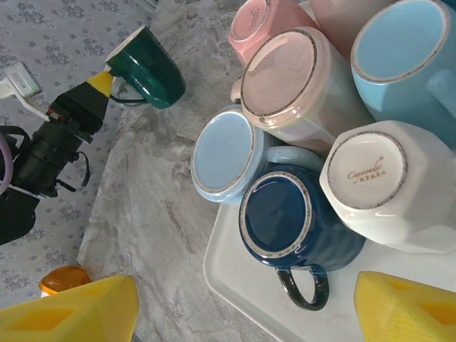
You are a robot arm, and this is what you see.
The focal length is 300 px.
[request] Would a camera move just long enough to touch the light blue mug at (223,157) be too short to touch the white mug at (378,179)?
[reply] no
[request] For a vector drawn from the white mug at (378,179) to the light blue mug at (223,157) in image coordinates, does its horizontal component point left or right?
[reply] left
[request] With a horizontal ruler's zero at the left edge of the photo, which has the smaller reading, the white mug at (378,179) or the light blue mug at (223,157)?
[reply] the light blue mug
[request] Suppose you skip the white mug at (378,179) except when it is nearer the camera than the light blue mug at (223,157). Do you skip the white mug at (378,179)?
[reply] no
